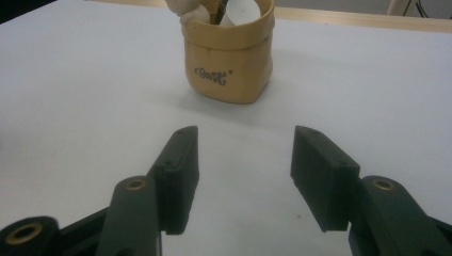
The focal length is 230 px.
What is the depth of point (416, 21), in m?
0.345
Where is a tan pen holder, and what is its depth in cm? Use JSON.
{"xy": [228, 50], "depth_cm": 18.0}
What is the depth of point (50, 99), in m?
0.264
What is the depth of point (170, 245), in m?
0.142
